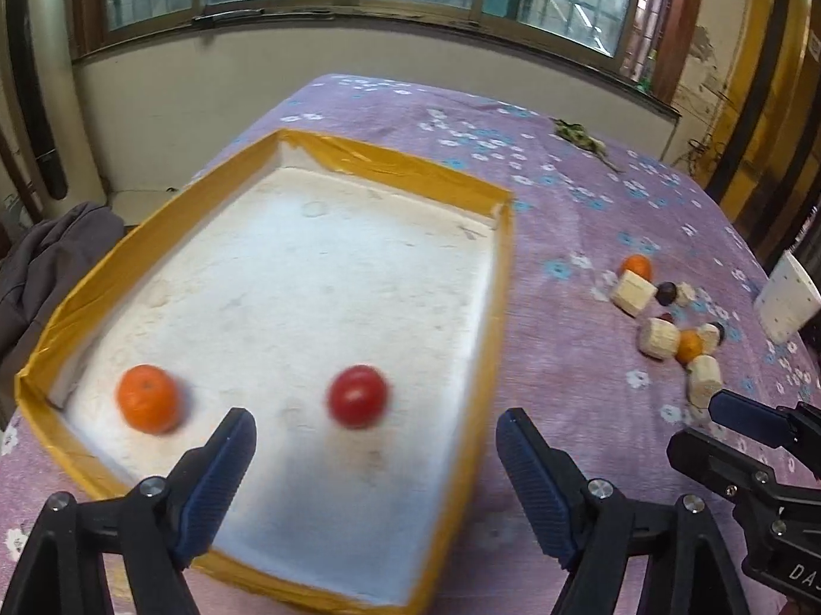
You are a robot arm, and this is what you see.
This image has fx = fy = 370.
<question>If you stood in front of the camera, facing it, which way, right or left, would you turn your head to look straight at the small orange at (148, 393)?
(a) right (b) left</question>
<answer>(a)</answer>
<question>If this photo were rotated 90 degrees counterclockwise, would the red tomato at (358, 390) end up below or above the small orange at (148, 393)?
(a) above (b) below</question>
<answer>(a)</answer>
